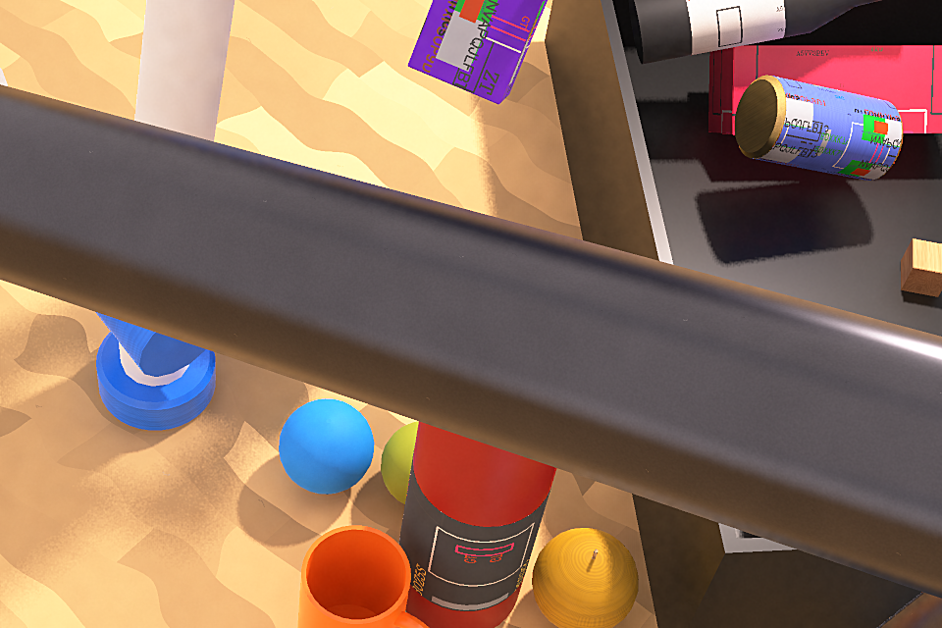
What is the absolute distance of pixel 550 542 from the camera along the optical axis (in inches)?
44.01

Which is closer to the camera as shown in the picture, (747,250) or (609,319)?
(609,319)

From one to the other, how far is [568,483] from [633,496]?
1.88 inches

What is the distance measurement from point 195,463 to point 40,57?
42.0cm

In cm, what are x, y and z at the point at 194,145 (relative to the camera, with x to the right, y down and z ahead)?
(-9.6, -5.9, 57.7)

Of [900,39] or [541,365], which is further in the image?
[900,39]

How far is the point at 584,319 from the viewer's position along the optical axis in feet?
1.599

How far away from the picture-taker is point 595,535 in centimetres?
111.0

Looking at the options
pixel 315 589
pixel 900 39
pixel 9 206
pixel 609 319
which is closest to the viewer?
pixel 609 319

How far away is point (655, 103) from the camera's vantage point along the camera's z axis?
1437 mm

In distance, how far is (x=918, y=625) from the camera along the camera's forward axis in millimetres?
515

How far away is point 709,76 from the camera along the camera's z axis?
141.4 cm

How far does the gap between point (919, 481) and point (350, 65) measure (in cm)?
104.5

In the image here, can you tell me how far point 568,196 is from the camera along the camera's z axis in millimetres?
1366

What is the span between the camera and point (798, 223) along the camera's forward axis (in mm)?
1374

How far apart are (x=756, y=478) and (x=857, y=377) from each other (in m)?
0.040

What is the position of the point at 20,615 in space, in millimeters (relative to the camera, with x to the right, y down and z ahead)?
(-299, 200, 1096)
